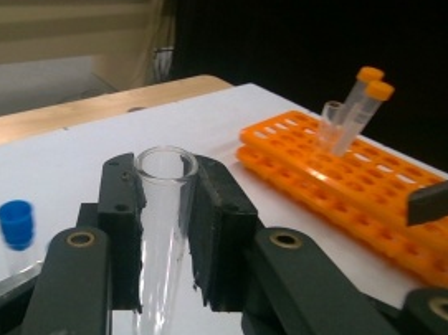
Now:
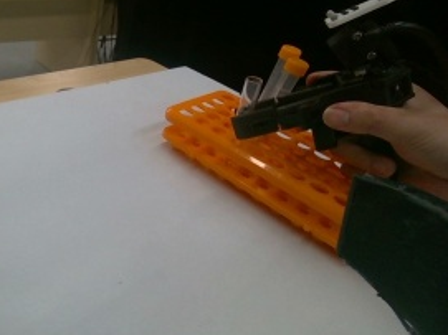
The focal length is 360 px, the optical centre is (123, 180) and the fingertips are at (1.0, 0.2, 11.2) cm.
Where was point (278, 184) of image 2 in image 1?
[358, 207]
